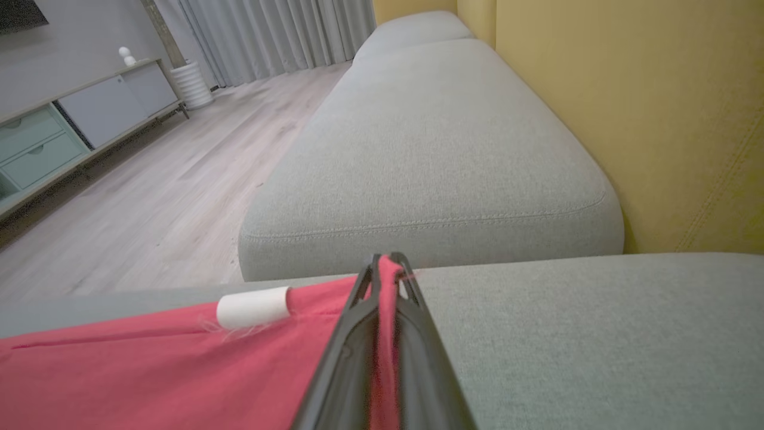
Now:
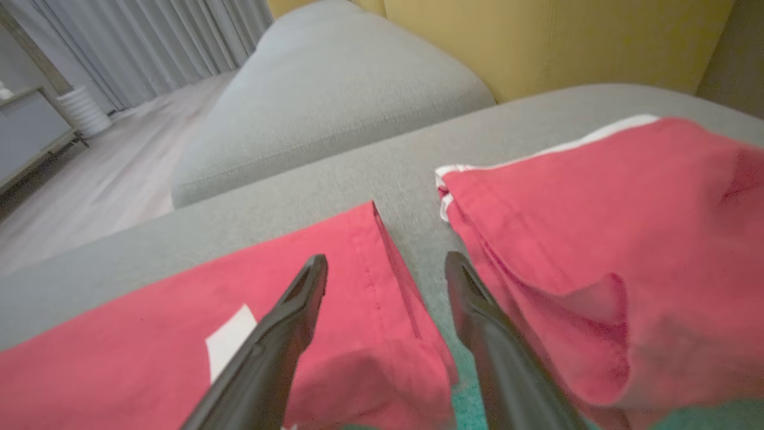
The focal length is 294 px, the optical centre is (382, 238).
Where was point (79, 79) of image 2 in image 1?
[193, 54]
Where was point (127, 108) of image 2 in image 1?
[228, 87]
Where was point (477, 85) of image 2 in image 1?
[604, 195]
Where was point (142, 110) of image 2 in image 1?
[241, 91]
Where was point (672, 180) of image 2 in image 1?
out of view
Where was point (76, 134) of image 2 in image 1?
[180, 104]
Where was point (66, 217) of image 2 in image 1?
[155, 186]
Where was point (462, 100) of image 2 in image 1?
[582, 213]
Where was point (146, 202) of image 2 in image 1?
[224, 191]
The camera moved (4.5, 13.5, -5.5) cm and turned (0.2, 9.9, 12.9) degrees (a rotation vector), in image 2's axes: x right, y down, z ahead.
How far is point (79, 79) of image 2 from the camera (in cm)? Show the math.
Same point in image 1: (193, 54)
Lens distortion: too large to triangulate
Depth by eye ≈ 257.8 cm
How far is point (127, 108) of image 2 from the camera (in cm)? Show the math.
Same point in image 1: (228, 87)
Lens distortion: too large to triangulate
Depth by eye ≈ 296.6 cm
